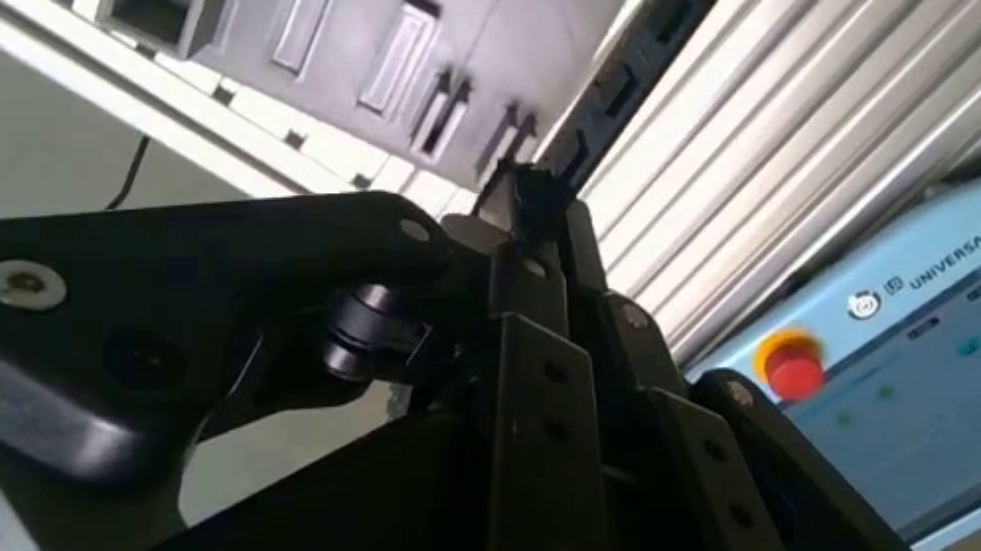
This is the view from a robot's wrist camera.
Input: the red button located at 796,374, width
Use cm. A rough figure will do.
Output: 3 cm
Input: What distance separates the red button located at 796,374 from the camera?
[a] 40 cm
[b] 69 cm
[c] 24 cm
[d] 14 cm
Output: [a] 40 cm
